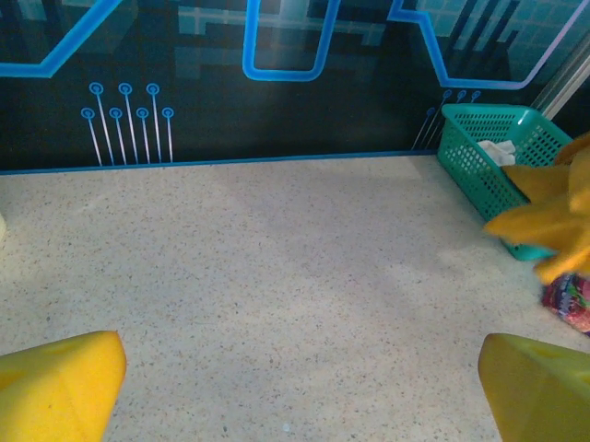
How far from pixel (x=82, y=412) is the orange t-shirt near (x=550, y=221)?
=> Roughly 48.7 cm
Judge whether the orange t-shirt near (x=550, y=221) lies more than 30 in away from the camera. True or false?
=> False
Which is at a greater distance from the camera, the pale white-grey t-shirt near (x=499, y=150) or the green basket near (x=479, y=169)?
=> The pale white-grey t-shirt
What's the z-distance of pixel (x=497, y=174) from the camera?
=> Roughly 59.2 cm
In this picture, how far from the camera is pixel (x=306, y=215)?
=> Roughly 58.3 cm
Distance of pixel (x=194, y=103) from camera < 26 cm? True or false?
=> False
